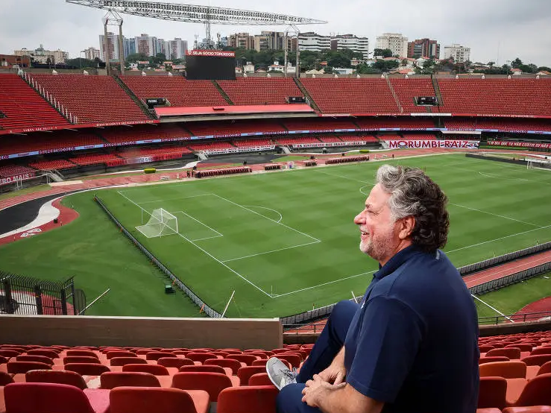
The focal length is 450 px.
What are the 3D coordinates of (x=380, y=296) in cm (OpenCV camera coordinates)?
(61, 52, 259)

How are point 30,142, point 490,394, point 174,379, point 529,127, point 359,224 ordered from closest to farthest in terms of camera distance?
point 359,224 → point 490,394 → point 174,379 → point 30,142 → point 529,127

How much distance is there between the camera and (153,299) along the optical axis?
2241 centimetres

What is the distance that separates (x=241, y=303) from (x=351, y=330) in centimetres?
1931

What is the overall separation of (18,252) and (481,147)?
2521 inches

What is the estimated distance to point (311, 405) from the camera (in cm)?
306

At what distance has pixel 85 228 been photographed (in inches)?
1284

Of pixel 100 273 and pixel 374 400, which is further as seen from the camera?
pixel 100 273

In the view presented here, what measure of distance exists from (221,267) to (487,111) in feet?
209

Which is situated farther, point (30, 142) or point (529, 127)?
point (529, 127)

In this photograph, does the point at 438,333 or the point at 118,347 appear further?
the point at 118,347

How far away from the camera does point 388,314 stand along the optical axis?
8.31 ft

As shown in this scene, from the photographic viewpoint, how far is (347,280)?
23845 mm

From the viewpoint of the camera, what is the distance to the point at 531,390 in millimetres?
3710

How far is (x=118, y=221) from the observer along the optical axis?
109 ft

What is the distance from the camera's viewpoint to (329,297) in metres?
22.2

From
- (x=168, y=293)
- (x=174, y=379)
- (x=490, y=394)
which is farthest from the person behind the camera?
(x=168, y=293)

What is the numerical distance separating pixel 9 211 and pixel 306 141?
138ft

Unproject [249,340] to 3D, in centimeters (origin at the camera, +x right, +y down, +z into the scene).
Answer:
(-67, 350, 1206)

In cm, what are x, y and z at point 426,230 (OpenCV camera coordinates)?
(102, 16, 300)

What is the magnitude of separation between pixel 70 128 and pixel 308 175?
92.1 feet

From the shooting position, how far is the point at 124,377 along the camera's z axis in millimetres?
5727

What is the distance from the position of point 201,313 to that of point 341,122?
195 ft
